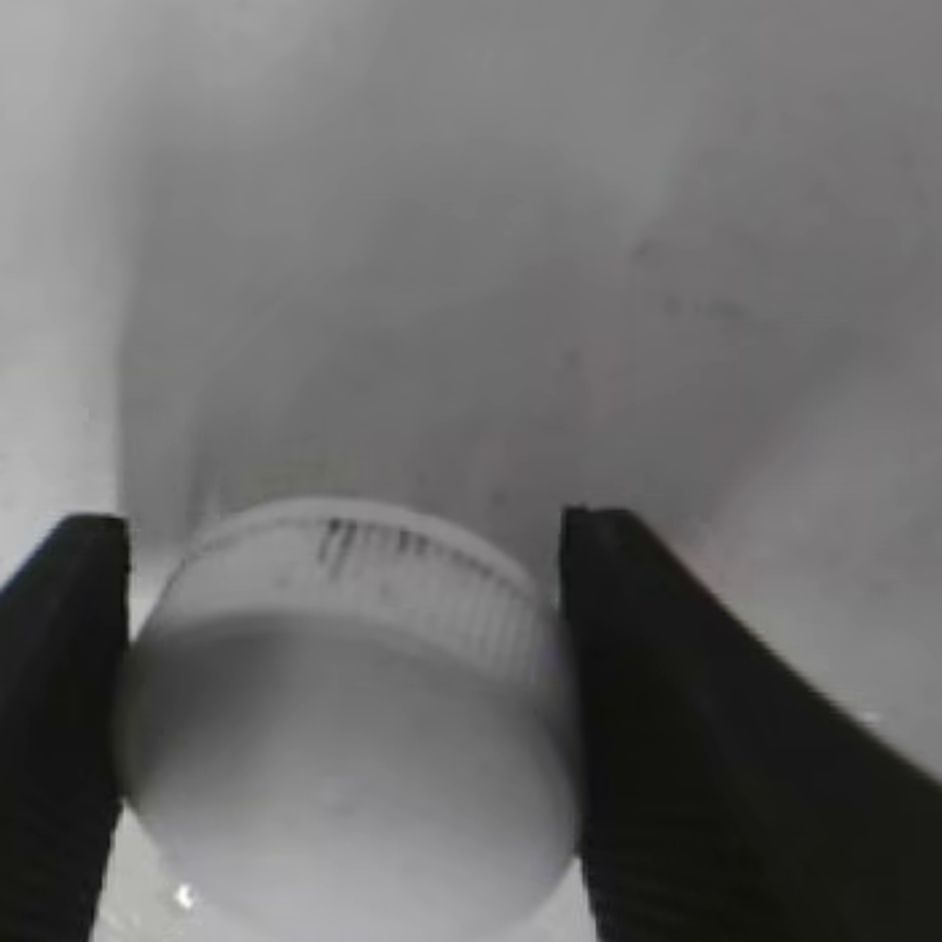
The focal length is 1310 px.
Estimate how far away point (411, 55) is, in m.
0.108
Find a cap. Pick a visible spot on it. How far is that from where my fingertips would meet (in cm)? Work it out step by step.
Where the fingertips would meet: pixel (351, 610), depth: about 12.1 cm
Cap: pixel (350, 771), depth: about 10.3 cm
Ahead = object depth - fingertip depth = 10.3 - 12.1 = -1.8 cm
Right of the fingertips: about 0.0 cm
Down from the fingertips: about 0.9 cm
Distance = sqrt(ahead^2 + right^2 + down^2) = sqrt((-1.8)^2 + 0.0^2 + 0.9^2) = 2.0 cm
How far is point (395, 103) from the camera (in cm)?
11.0
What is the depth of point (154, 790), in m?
0.106
